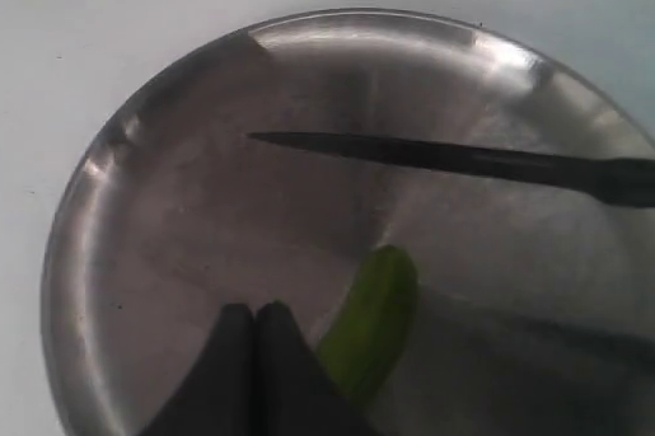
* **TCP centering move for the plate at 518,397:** Right: 0.095m and down: 0.078m
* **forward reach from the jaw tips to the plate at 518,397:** 0.083m
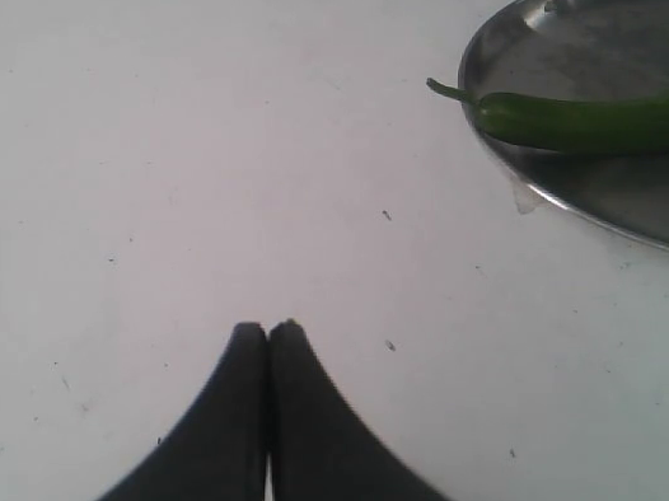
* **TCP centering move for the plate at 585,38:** Right: 0.200m and up: 0.029m
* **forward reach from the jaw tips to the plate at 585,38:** 0.301m
